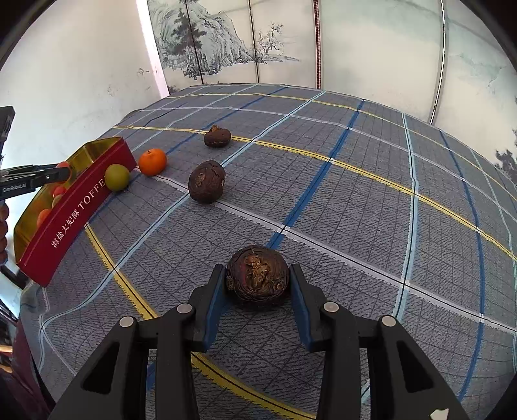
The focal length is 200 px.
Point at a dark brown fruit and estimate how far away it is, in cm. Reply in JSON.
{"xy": [257, 274], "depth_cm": 10.4}
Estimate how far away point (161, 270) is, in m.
0.138
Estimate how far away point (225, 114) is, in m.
0.333
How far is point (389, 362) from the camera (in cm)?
4.2
